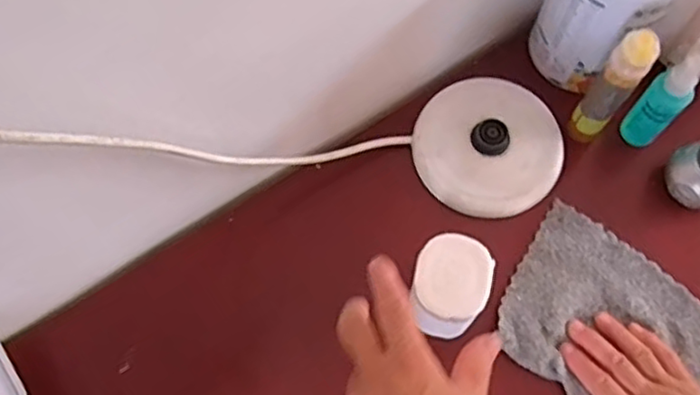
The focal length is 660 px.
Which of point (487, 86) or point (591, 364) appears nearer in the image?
point (591, 364)

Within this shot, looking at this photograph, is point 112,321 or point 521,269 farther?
point 112,321

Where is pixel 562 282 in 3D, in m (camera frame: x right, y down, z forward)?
(0.196, 0.078, 0.604)

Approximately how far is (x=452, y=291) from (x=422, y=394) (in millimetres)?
144

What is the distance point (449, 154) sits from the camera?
0.638 m

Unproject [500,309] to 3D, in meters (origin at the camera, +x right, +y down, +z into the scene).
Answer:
(0.136, 0.101, 0.591)

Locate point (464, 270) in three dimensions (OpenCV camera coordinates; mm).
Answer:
(90, 57, 517)

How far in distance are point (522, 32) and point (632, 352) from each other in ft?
1.126

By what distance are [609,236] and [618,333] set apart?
9.2 centimetres

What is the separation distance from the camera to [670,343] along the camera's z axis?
0.583 metres

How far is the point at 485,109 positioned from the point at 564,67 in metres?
0.090

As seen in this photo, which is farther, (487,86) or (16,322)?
(487,86)

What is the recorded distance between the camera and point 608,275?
0.613m

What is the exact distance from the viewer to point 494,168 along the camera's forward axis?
2.063ft

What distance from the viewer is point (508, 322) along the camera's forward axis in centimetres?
58.4

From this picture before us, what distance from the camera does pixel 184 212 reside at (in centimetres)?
60.5

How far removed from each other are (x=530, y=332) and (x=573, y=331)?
40mm

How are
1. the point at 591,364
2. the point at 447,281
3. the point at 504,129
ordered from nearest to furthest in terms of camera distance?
the point at 447,281 < the point at 591,364 < the point at 504,129

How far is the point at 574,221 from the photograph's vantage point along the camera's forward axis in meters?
0.622

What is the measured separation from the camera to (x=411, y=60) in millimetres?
672

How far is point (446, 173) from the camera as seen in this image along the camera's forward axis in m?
0.634

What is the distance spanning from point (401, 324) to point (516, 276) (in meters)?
0.233

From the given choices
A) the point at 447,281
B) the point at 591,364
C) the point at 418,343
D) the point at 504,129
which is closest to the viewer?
the point at 418,343
